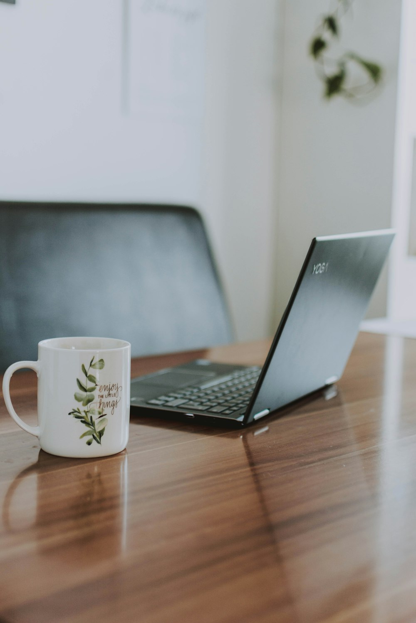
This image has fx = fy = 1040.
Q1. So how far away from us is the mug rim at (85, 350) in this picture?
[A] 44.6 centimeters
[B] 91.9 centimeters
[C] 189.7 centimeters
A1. B

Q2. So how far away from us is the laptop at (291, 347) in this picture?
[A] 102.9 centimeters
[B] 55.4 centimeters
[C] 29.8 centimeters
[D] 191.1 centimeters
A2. A

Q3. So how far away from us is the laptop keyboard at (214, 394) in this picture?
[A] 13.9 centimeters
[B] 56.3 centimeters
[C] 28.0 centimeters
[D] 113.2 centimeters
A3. D

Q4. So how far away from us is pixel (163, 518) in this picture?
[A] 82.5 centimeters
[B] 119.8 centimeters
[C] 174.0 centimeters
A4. A

